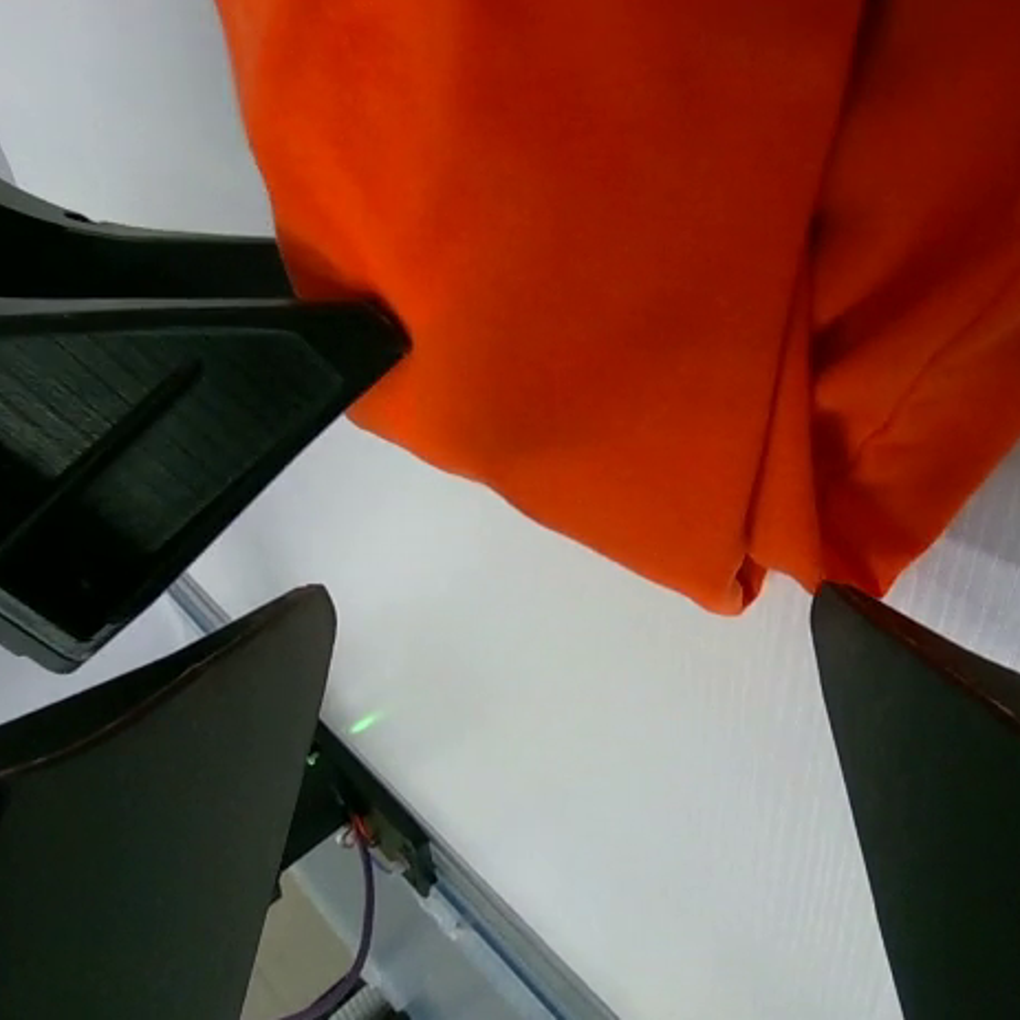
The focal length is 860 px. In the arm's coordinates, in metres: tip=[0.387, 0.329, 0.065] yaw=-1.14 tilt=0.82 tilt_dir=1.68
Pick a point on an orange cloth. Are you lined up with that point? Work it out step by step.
Orange cloth: at (743, 247)
Spot straight below the gripper: (651, 548)
Gap right in the image ≈ 0.008 m
Gap up in the image ≈ 0.057 m
Image right, in the arm's axes = (cos(yaw), sin(yaw)) = (cos(-1.14), sin(-1.14)) = (0.418, -0.909)
Image up, in the arm's axes = (-sin(yaw), cos(yaw)) = (0.909, 0.418)
Move = gap right · image right + gap up · image up = 0.008 · (0.418, -0.909) + 0.057 · (0.909, 0.418) = (0.055, 0.017) m
Target = tip + move = (0.387, 0.329) + (0.055, 0.017) = (0.442, 0.346) m
Length of the move = √(0.055² + 0.017²) = 0.058 m
Lined up (within 0.02 m)? 0.058 ≥ 0.02, so no
